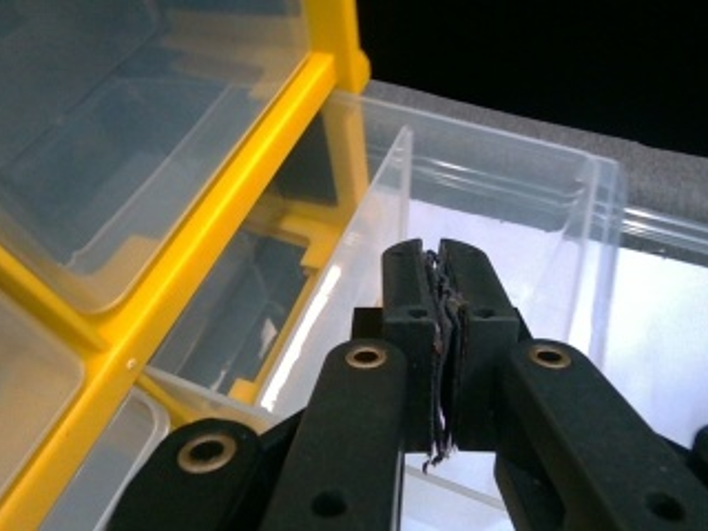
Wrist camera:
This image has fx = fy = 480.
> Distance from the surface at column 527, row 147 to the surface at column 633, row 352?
About 22.0 centimetres
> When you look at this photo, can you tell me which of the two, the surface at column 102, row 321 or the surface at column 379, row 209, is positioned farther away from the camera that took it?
The surface at column 379, row 209
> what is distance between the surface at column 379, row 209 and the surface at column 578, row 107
About 112.2 centimetres
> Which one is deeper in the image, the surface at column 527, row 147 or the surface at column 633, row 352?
The surface at column 633, row 352
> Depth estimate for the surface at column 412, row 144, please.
About 18.8 centimetres
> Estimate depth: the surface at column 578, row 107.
About 110.1 centimetres
